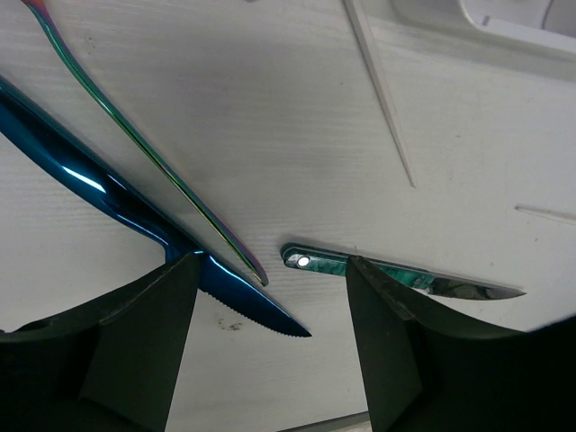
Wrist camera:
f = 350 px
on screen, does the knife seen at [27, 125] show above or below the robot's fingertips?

In the frame, the knife seen at [27, 125] is above the robot's fingertips.

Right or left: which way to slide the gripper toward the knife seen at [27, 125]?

Left, I think.

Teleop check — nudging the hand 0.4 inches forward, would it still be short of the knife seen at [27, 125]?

Yes.

